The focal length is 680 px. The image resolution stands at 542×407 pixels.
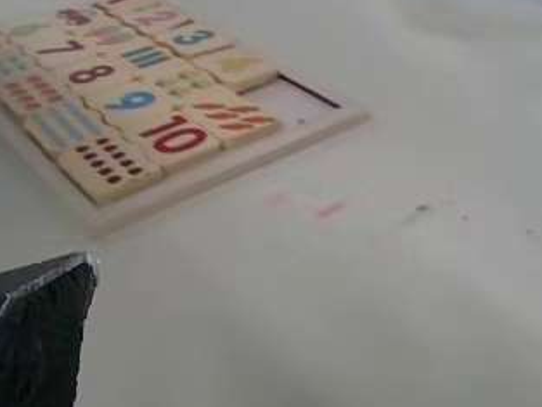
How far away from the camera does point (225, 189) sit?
9.80 inches

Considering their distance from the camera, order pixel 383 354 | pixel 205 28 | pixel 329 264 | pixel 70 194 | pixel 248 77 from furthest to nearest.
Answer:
pixel 205 28 → pixel 248 77 → pixel 70 194 → pixel 329 264 → pixel 383 354

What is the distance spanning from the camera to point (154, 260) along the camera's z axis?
21.8cm

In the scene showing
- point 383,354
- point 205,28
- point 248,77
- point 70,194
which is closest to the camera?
point 383,354

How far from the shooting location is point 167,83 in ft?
1.004

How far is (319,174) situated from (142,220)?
2.69 inches

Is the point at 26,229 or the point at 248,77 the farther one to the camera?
the point at 248,77

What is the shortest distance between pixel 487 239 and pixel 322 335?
0.227 ft

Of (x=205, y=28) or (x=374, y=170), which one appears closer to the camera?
(x=374, y=170)

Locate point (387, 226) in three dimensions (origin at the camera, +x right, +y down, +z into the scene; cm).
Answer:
(3.9, 0.8, 22.9)

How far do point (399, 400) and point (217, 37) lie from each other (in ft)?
0.743

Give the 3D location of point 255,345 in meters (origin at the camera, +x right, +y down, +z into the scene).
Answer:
(-0.004, 0.040, 0.186)

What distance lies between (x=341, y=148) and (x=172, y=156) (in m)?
0.067

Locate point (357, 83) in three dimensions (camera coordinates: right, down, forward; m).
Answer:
(0.040, -0.054, 0.314)

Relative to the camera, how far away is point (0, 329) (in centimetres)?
6.9

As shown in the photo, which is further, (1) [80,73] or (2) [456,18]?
(2) [456,18]

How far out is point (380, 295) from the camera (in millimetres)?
201

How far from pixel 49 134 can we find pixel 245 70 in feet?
0.306

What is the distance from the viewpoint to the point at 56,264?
92mm

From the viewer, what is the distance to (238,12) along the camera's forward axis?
387 millimetres

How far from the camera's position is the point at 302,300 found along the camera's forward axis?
201 mm

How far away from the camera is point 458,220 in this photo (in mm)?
229

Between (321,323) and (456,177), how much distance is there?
0.090 meters
